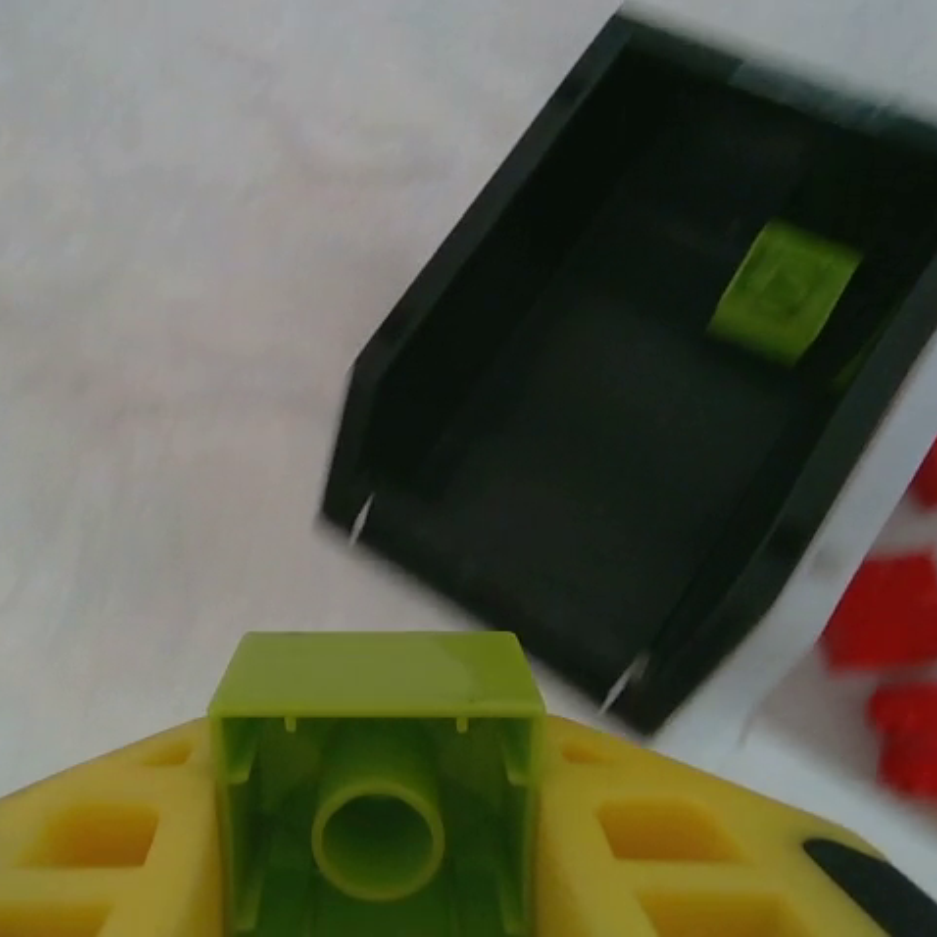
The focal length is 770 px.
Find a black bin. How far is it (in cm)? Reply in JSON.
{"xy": [571, 487], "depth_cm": 26.8}
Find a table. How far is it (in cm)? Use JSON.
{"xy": [42, 389], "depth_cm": 32.9}
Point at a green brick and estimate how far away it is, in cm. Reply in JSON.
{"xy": [379, 751], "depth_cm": 7.8}
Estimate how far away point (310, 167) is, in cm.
33.5
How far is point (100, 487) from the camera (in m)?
0.310
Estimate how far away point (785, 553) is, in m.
0.178
